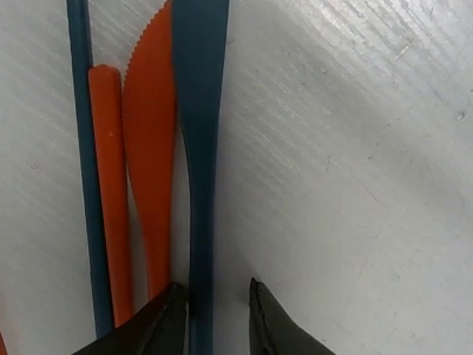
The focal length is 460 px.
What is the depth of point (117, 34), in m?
0.12
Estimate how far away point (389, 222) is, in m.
0.14
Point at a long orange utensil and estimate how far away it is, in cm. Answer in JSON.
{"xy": [148, 89], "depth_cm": 12.1}
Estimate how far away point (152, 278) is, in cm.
14.6
